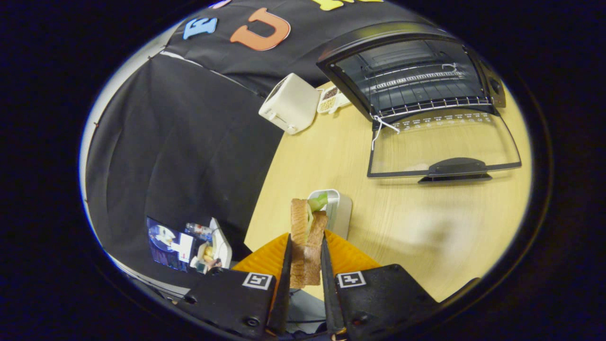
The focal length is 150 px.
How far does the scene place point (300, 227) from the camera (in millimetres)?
125

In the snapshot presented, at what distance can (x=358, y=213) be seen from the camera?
0.806 feet

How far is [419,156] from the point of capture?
0.200 m

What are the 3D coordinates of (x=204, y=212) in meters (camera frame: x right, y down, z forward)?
(-0.582, 0.260, 0.691)

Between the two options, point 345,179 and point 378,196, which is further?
point 345,179

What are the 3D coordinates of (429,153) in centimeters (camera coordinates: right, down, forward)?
(19.9, -3.6, 18.7)

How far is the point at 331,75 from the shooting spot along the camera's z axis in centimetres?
18.9

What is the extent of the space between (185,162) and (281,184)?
59.6 centimetres

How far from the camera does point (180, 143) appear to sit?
0.575m

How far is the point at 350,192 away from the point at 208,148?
75.4 centimetres

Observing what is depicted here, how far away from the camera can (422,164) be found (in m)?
0.194

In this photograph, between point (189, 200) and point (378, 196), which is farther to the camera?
point (189, 200)

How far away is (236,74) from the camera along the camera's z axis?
0.616 meters

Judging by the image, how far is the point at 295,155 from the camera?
0.468m

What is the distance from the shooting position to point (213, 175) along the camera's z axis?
0.715 meters

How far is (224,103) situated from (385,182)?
884 millimetres

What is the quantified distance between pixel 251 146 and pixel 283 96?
1.743 ft

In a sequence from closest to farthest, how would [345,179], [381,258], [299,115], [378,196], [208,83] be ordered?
[381,258] → [378,196] → [345,179] → [299,115] → [208,83]

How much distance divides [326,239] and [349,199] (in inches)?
5.95

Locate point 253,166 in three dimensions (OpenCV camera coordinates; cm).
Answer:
(-31.1, -3.6, 85.2)

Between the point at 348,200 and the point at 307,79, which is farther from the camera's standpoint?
the point at 307,79

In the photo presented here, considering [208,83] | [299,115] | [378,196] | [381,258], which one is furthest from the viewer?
[208,83]

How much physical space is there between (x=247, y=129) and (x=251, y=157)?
192mm
